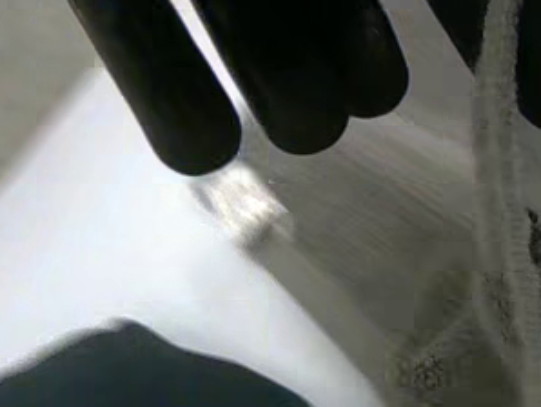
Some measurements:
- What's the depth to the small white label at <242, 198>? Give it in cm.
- about 40.2 cm
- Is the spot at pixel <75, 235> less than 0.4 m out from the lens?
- no
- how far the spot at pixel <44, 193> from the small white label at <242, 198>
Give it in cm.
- about 25.2 cm
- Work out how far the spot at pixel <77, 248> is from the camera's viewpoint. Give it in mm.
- about 508 mm
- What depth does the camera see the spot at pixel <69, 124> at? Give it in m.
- about 0.643 m
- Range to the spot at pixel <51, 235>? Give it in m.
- about 0.545 m
